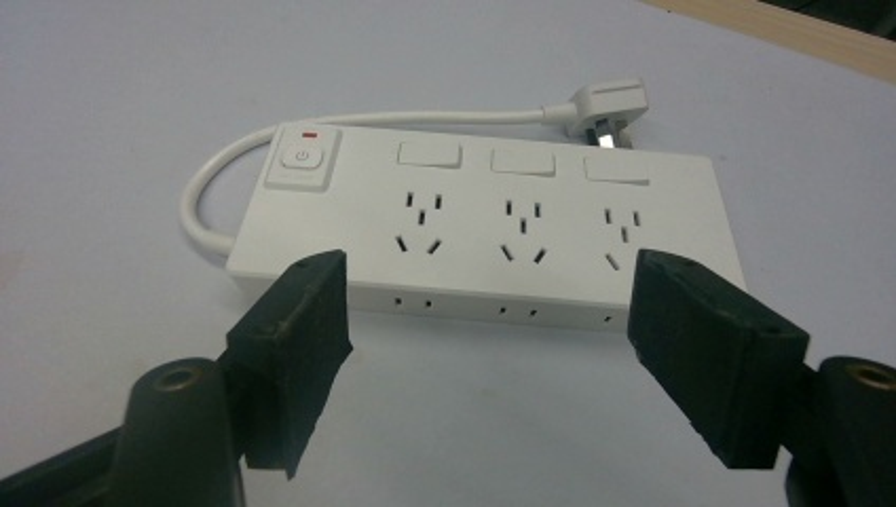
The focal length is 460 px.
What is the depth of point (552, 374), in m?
0.188
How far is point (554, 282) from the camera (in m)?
0.183
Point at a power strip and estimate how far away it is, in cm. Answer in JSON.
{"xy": [493, 229], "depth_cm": 19.5}
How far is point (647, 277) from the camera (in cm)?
9.3
